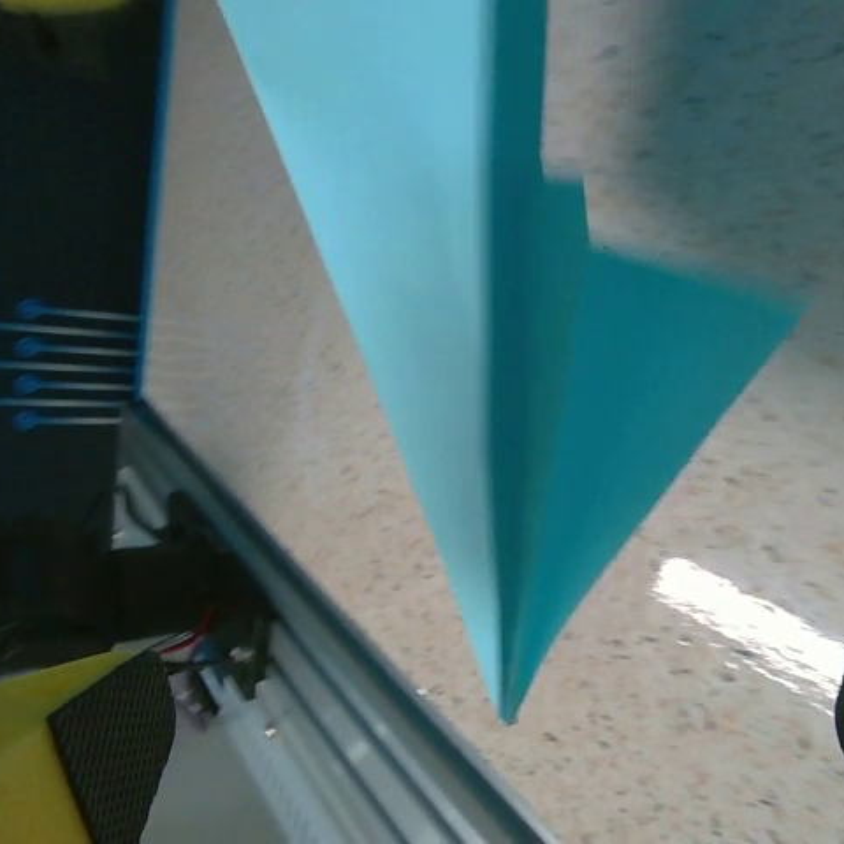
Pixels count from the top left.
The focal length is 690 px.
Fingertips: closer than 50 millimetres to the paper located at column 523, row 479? Yes
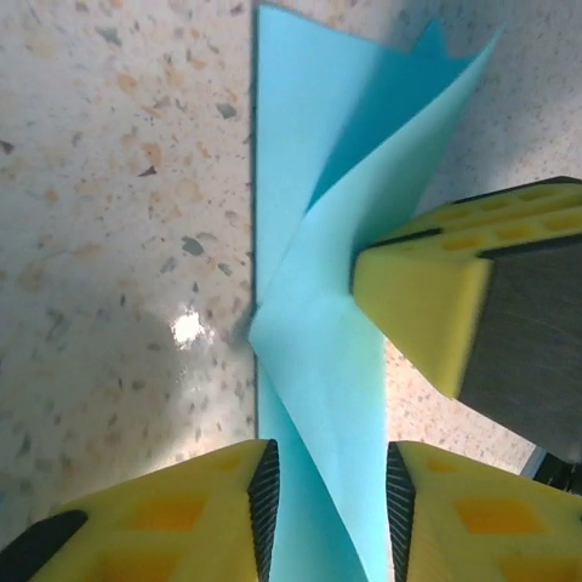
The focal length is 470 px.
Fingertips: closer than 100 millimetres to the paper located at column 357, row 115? Yes
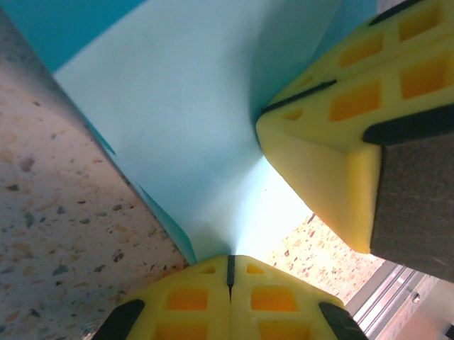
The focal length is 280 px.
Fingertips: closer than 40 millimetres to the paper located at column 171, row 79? No
